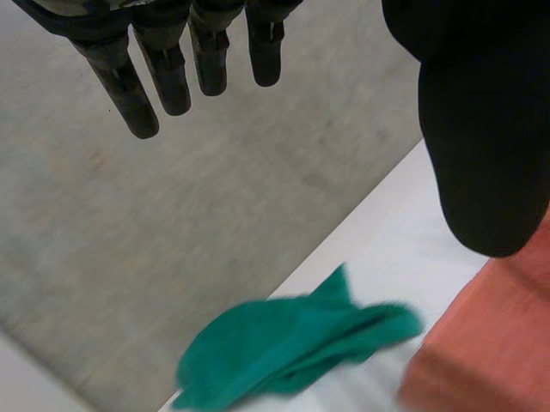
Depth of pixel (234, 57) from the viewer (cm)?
66.0 cm.
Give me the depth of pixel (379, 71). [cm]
72.2 cm.
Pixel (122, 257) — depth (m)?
0.626 m.
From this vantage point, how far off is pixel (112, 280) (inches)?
24.5 in.
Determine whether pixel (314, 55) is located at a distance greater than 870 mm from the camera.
No.
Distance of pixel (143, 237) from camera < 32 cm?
No.
